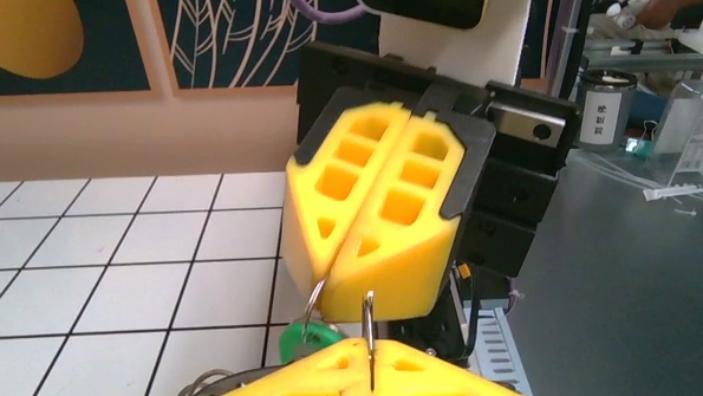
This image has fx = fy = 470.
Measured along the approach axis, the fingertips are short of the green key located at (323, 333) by 1.7cm.
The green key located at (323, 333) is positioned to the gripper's left.
